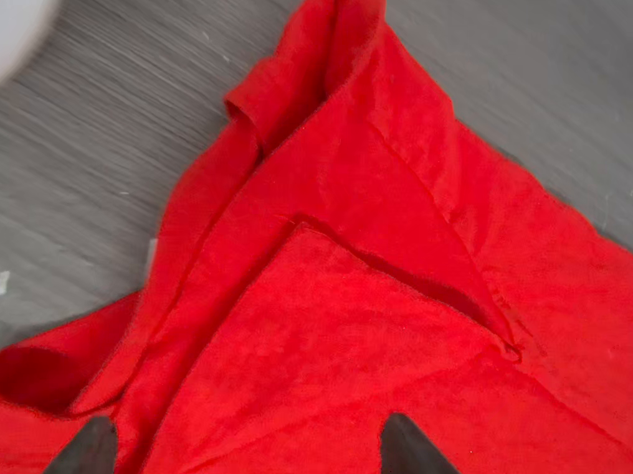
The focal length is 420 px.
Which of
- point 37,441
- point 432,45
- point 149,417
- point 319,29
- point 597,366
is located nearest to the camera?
point 37,441

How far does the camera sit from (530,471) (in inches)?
11.04

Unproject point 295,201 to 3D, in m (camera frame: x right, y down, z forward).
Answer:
(-0.012, -0.018, 0.212)

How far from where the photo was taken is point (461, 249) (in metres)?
0.258

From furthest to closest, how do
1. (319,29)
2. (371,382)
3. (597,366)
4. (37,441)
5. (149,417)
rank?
1. (597,366)
2. (371,382)
3. (319,29)
4. (149,417)
5. (37,441)

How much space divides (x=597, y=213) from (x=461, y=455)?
17.5cm

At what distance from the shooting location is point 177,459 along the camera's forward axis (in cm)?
19.0

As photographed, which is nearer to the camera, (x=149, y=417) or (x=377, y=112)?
(x=149, y=417)

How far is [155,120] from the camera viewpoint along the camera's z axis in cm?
19.1

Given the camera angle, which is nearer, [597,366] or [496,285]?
[496,285]

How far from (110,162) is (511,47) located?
25.8 cm

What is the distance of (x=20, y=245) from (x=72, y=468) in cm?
13.2

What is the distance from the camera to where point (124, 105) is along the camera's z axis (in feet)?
0.604

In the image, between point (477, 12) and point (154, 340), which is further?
point (477, 12)

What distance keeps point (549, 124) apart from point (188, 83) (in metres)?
0.237

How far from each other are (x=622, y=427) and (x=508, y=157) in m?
0.176

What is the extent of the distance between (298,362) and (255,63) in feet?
0.457

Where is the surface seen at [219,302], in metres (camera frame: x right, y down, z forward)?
(-0.047, 0.029, 0.197)

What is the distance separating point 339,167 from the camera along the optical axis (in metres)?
0.226

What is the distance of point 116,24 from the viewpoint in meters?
0.183

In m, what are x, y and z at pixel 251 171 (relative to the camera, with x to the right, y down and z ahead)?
(-0.033, -0.030, 0.201)

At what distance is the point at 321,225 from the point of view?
22.1cm

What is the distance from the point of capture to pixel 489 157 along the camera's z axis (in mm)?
269
